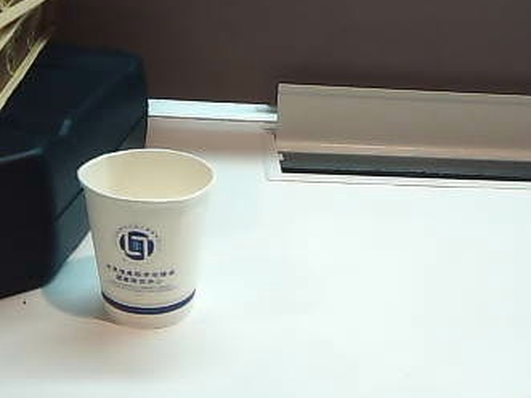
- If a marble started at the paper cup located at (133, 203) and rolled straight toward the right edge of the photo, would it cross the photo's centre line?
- Yes
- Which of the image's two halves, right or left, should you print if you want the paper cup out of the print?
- Right
